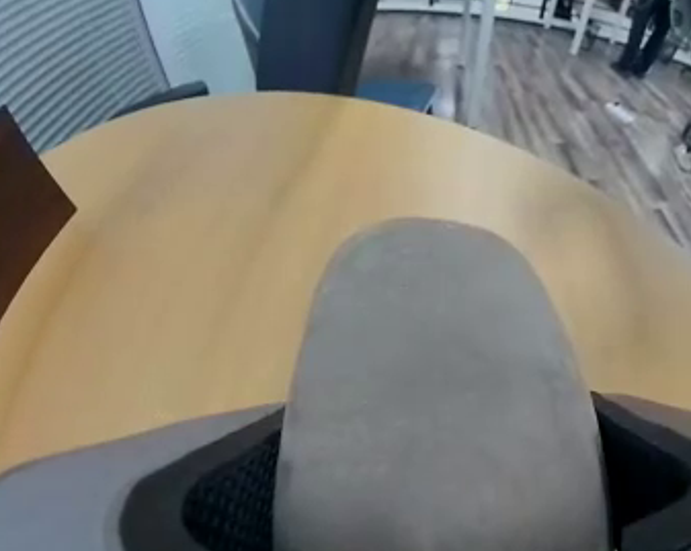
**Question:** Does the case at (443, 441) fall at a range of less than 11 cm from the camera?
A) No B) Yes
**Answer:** B

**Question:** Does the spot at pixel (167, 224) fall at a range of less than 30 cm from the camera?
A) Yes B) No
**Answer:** A

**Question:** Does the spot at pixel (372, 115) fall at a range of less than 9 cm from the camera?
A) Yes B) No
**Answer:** B

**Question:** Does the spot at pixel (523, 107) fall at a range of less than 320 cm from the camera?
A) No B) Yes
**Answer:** B

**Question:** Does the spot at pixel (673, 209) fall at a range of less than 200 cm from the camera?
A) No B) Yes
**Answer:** B

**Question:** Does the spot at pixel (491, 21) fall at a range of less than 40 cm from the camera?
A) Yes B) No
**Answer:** B

